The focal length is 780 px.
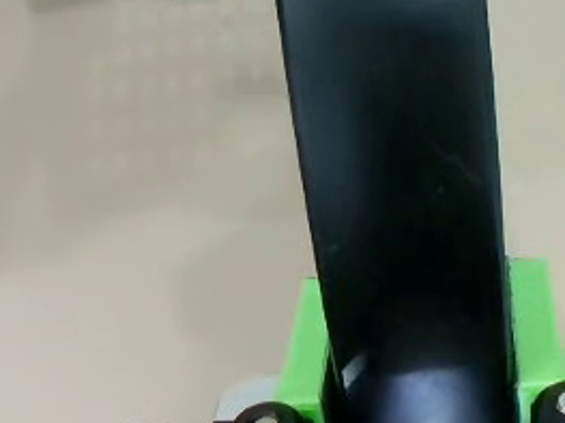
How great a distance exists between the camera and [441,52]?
3.71 inches

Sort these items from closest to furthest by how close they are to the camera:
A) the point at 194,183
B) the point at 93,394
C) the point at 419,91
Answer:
the point at 419,91 → the point at 194,183 → the point at 93,394

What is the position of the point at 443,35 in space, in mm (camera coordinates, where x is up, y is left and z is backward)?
(22, -20, -93)

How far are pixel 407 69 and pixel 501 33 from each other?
227mm

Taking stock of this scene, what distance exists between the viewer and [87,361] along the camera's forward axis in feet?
1.170

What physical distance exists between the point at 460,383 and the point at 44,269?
27.5 cm

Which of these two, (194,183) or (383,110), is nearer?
(383,110)

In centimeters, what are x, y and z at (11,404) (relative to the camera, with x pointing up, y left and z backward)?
(-9.9, 13.5, -36.8)

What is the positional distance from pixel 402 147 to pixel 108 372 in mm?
286

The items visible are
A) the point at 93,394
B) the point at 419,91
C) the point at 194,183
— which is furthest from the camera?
the point at 93,394

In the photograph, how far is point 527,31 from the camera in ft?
0.990

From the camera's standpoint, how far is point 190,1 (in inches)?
12.70

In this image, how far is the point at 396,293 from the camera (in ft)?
0.362

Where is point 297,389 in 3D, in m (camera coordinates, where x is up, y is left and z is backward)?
(-0.028, -0.002, -0.119)

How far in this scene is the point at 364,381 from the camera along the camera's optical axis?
11.8cm

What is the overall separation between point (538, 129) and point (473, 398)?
0.704ft

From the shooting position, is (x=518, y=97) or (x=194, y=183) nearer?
(x=518, y=97)

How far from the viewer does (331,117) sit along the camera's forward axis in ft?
0.331

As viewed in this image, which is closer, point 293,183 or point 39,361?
point 293,183

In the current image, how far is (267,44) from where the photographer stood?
320 mm

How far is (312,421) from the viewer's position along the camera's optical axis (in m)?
0.115

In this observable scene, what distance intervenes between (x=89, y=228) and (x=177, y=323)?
0.189ft

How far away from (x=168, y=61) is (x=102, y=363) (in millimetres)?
143
